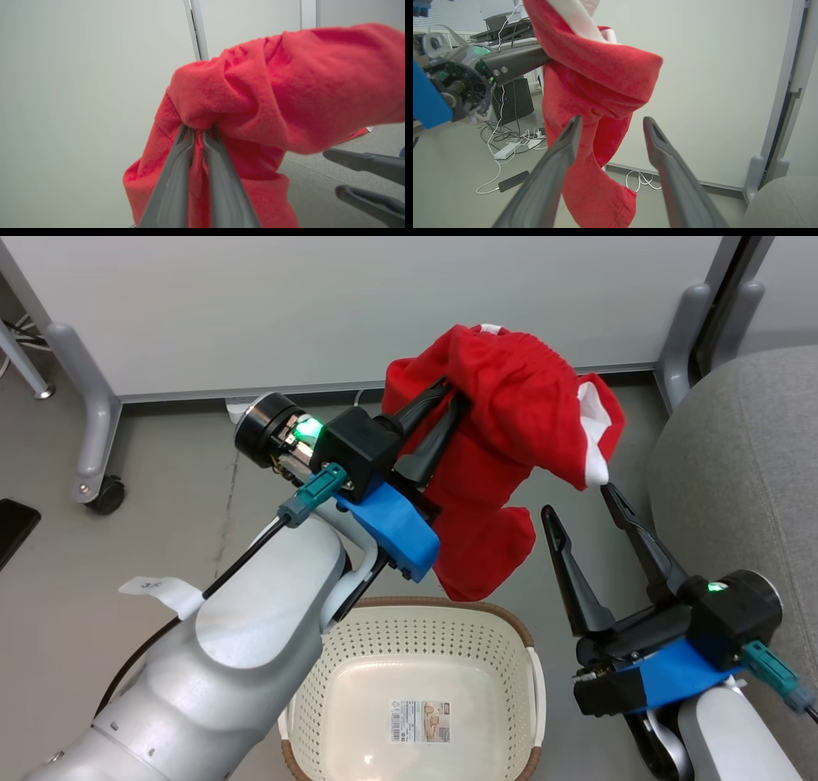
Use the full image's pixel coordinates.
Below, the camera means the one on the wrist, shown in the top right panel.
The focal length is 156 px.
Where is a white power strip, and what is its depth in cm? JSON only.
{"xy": [506, 151], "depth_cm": 114.9}
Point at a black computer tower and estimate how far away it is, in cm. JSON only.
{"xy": [524, 100], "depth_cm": 206.0}
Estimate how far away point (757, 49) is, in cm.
47.1
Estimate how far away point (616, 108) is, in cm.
11.4
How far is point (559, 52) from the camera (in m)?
0.090
